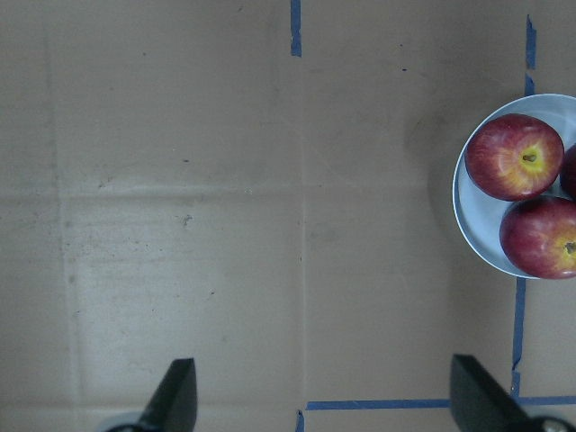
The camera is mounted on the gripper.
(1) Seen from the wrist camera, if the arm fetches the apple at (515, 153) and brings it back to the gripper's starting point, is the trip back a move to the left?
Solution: yes
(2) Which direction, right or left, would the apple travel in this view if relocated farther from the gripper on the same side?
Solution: right
